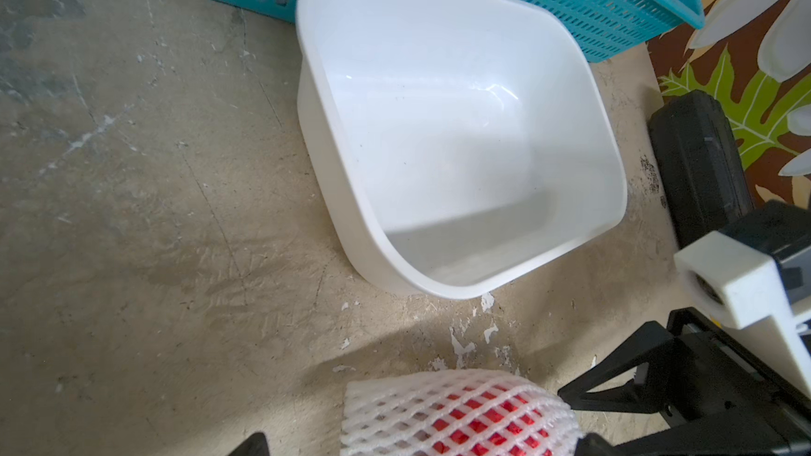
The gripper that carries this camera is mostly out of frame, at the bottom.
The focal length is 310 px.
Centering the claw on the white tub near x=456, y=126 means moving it 2.6 centimeters right and 7.4 centimeters up.
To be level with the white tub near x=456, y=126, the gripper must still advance 21.4 centimeters.
